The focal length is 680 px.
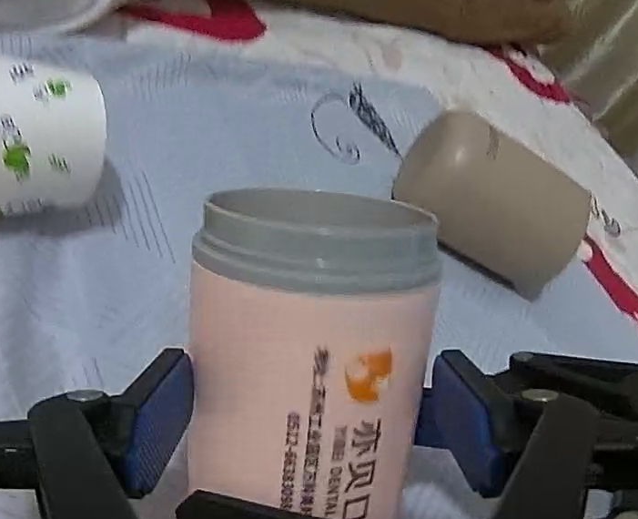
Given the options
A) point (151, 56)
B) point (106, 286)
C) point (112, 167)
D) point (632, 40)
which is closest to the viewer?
point (106, 286)

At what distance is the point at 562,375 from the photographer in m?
0.207

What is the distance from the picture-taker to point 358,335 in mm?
141

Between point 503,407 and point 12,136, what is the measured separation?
177 millimetres

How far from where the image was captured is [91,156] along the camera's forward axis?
234 mm

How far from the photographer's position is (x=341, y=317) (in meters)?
0.139

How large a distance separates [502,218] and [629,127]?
2.996 ft

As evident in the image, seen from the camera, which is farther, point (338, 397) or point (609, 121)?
point (609, 121)

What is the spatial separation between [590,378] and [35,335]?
0.188 m

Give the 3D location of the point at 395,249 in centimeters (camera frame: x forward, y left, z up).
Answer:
(14.1, -1.6, 0.2)

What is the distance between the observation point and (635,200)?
0.774 m

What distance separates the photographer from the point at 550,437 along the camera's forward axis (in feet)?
0.295

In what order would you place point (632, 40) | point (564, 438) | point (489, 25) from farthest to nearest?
1. point (632, 40)
2. point (489, 25)
3. point (564, 438)

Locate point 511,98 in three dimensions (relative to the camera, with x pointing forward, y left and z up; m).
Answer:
(0.737, -0.221, 0.181)

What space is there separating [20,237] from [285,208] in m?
0.128

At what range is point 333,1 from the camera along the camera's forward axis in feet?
1.957

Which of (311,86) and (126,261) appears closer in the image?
(126,261)

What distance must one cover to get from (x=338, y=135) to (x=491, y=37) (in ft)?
1.408

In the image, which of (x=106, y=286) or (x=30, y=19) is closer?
(x=106, y=286)

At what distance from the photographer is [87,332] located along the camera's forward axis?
239 mm

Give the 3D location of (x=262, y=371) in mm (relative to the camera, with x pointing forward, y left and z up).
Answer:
(142, 12, -24)

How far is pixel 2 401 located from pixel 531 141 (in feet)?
2.030

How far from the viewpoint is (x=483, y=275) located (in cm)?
41.4
